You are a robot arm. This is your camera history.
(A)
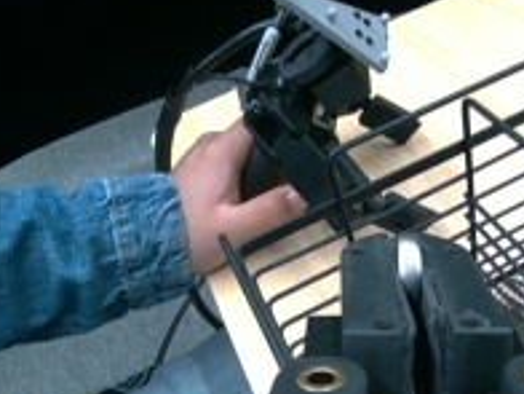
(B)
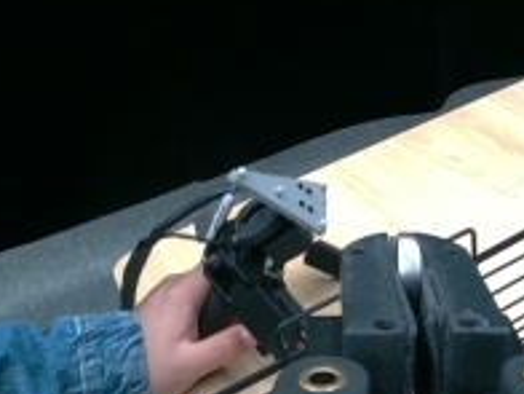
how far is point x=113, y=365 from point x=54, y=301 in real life 108.9 centimeters
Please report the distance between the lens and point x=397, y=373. 7.2 centimeters
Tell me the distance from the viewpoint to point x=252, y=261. 38.2 centimeters
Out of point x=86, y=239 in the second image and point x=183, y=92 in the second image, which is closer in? Point x=183, y=92 in the second image
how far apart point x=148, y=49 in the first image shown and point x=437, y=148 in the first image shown 94.0 centimeters
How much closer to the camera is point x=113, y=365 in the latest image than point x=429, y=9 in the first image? 13.7 centimeters
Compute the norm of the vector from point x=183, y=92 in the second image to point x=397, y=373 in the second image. 124.7 centimeters
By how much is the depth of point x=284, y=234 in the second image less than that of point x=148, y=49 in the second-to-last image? 86.5 centimeters
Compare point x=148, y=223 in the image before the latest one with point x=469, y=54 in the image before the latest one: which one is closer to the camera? Point x=148, y=223 in the image before the latest one
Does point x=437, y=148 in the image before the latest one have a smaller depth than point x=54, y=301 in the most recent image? Yes
